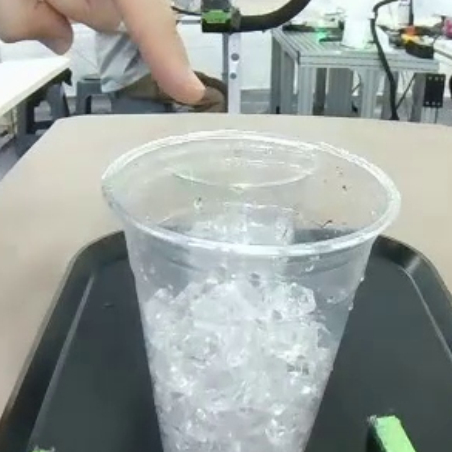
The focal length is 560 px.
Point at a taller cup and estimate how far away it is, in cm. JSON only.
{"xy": [242, 381], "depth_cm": 16.9}
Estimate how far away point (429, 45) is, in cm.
206.7
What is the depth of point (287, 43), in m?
2.252
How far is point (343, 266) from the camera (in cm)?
14.9
